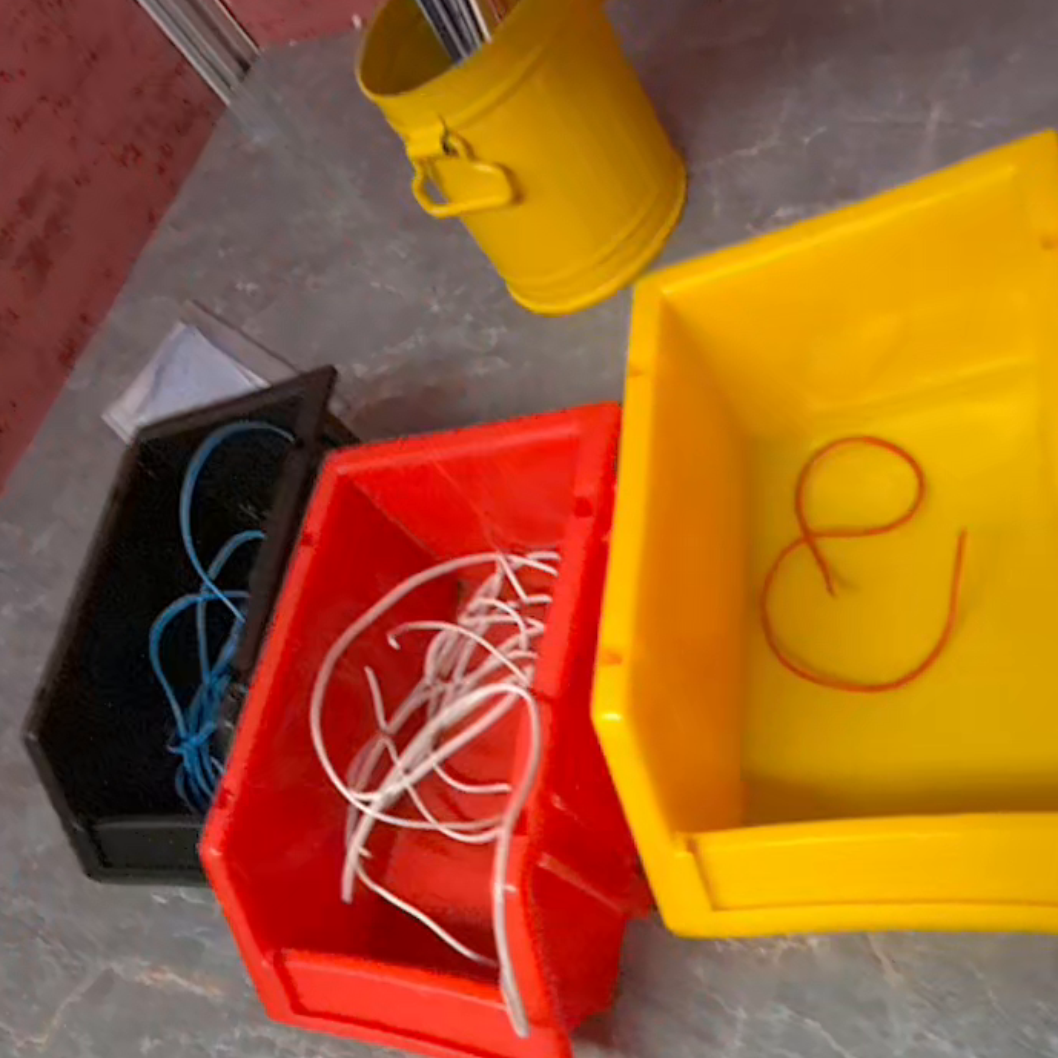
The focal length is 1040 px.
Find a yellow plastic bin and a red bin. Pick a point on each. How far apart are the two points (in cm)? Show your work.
Yellow plastic bin: at (750, 392), depth ≈ 34.7 cm
Red bin: at (421, 501), depth ≈ 37.3 cm
Gap in the image plane ≈ 11.6 cm
Depth gap = 37.3 − 34.7 = 2.6 cm
Total distance = √(gap in the image plane² + depth gap²) = √(11.6² + 2.6²) = 11.9 cm
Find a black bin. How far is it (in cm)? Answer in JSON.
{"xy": [94, 719], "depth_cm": 42.8}
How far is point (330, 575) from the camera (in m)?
0.36
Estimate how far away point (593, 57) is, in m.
0.39
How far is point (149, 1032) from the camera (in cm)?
41.7
